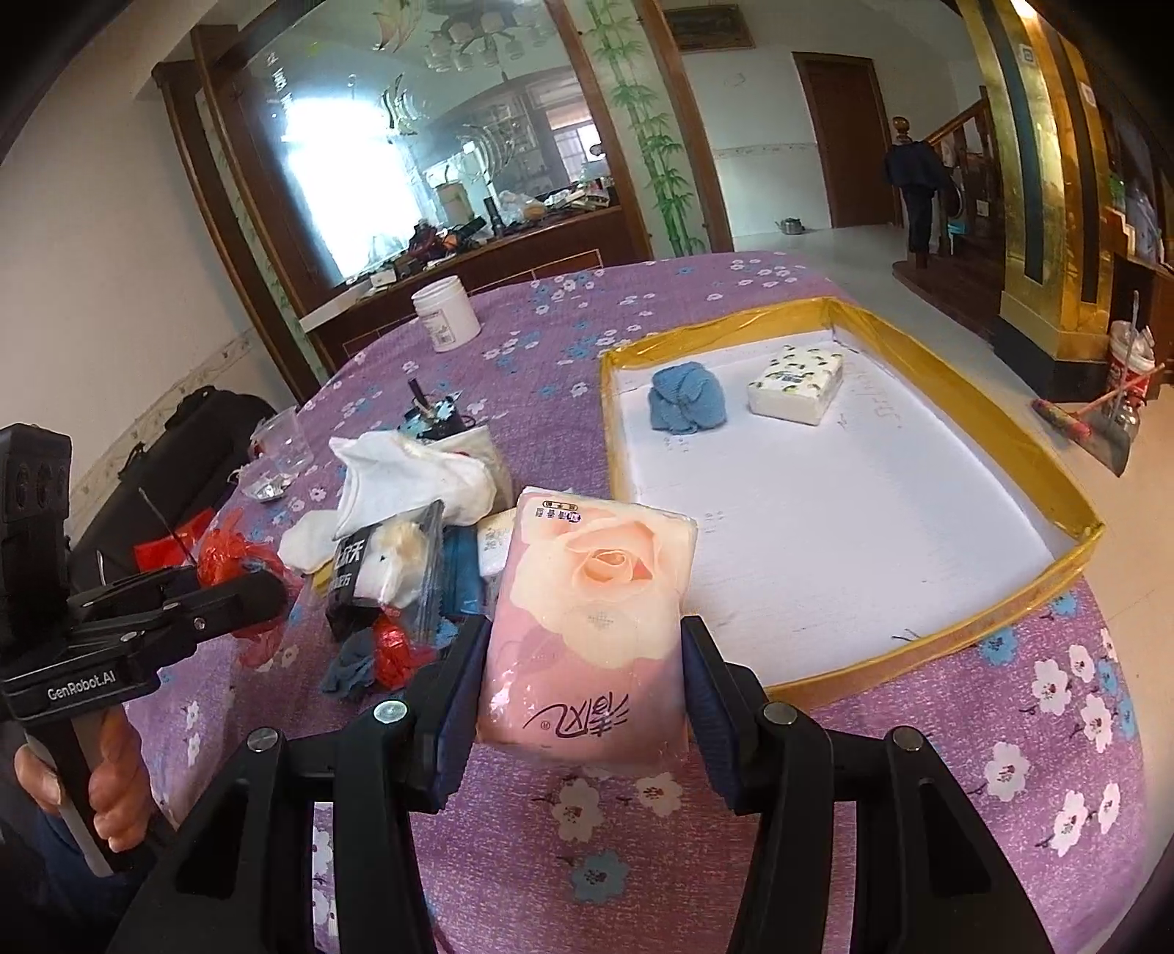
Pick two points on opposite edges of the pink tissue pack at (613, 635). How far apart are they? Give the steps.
Physical size ≈ 4.7 cm
Opposite edges: (495, 616), (679, 647)
Apparent size = √((679 − 495)² + (647 − 616)²) = 187 px
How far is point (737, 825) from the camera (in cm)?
12.5
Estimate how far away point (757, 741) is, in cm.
7.0
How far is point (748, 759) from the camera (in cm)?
6.7
